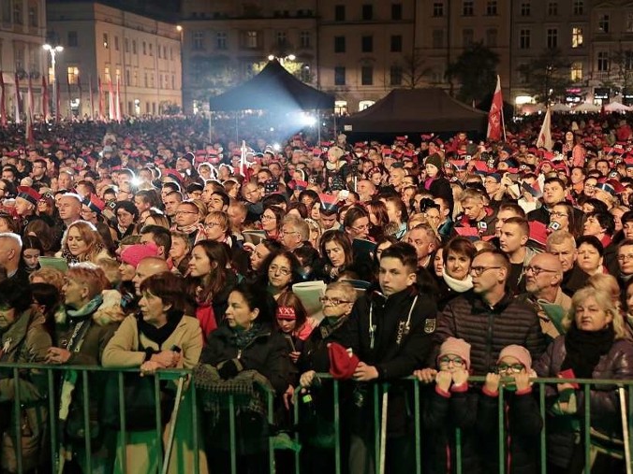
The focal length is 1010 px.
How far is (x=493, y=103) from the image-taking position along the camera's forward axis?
25065 millimetres

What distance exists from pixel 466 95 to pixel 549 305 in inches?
2862

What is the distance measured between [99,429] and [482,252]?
2.46m

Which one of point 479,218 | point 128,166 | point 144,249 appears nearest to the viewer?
point 144,249

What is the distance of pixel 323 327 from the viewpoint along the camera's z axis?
20.3 feet

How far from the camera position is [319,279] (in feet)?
25.6

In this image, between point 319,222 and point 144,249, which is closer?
point 144,249

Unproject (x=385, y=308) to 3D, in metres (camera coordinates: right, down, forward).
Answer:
(0.40, 0.42, 5.91)

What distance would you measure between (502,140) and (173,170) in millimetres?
12026

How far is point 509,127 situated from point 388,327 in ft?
112

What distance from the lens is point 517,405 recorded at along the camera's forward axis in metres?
5.14

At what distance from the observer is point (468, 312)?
5.85 m

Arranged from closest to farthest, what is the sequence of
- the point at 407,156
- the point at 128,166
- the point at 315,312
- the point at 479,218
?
the point at 315,312 < the point at 479,218 < the point at 128,166 < the point at 407,156

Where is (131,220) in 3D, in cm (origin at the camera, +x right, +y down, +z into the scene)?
(-201, -18, 1095)

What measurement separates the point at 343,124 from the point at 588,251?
26712 millimetres

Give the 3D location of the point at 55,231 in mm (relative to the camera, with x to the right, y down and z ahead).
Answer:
(-2846, -61, 10979)

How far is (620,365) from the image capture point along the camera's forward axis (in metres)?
5.33

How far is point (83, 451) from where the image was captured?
234 inches

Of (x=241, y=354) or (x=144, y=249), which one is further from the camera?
(x=144, y=249)

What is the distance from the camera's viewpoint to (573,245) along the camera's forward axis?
7640 mm

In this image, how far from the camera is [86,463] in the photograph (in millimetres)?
5764

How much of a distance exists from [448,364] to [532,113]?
56.5 metres

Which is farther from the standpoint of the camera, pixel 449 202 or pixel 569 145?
pixel 569 145
